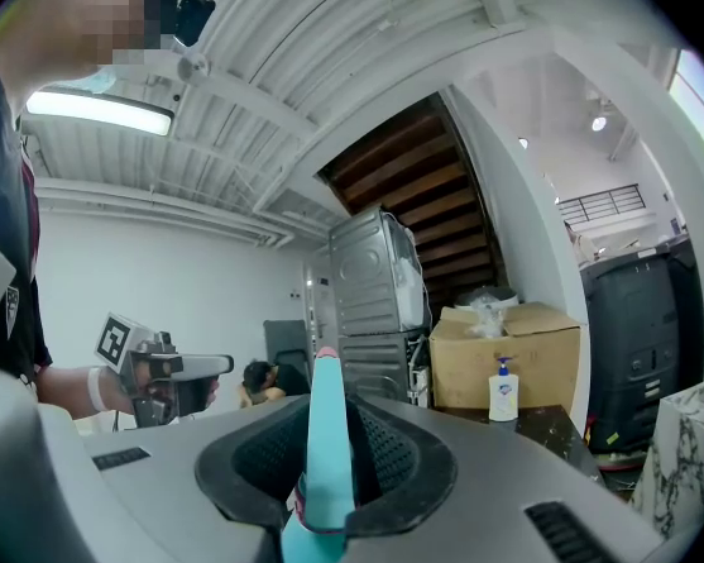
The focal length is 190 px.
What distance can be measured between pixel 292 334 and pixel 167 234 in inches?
77.41

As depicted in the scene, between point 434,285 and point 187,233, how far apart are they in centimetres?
319.7

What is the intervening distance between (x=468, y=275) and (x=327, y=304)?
2.127 metres

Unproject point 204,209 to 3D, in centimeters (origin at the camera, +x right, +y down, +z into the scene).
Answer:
(-151.0, -78.3, 161.3)

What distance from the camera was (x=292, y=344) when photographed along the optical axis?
7.630 feet

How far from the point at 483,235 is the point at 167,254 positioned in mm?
3450

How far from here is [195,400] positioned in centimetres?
18.9

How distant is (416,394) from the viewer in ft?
1.929

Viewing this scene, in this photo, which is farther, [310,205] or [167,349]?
[310,205]

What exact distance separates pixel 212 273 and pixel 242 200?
96.2 centimetres

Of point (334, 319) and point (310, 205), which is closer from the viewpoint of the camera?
point (310, 205)

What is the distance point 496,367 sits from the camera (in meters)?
0.523

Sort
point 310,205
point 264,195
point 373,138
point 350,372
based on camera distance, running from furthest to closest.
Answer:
1. point 310,205
2. point 264,195
3. point 373,138
4. point 350,372

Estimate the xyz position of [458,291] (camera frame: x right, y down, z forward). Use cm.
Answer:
(139.5, 11.5, 236.5)

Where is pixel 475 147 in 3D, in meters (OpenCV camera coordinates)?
(1.056, -1.143, 1.322)

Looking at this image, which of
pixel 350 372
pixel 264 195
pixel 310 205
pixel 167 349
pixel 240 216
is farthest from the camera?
pixel 310 205

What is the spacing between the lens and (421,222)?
77.08 inches

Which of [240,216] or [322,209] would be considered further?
[322,209]

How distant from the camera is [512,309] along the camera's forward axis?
2.384ft

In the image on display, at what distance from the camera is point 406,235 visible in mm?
1455

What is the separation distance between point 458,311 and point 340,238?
929 mm

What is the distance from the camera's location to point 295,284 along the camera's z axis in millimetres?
2816

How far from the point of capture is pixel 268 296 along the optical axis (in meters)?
2.408
